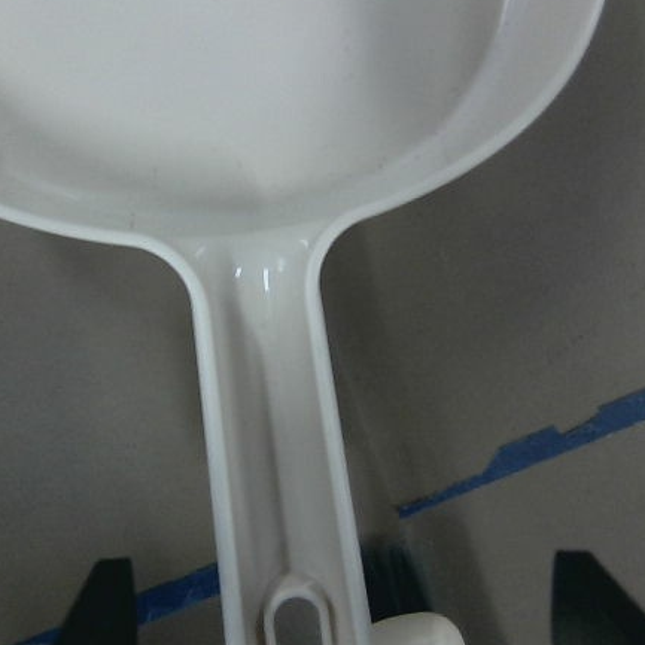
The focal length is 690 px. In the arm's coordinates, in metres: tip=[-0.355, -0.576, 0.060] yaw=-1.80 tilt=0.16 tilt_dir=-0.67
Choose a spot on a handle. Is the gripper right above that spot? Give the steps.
Handle: pixel (285, 525)
Going straight down, the gripper lands at: (337, 573)
Gap right in the image ≈ -0.013 m
Gap up in the image ≈ 0.015 m
Image right, in the arm's axes = (cos(yaw), sin(yaw)) = (cos(-1.80), sin(-1.80)) = (-0.227, -0.974)
Image up, in the arm's axes = (-sin(yaw), cos(yaw)) = (0.974, -0.227)
Move = gap right × image right + gap up × image up = -0.013 × (-0.227, -0.974) + 0.015 × (0.974, -0.227) = (0.018, 0.009) m
Target = tip + move = (-0.355, -0.576) + (0.018, 0.009) = (-0.337, -0.567) m
Length of the move = √(0.018² + 0.009²) = 0.02012 m
Lined up (within 0.02 m)? 0.02012 ≥ 0.02, so no
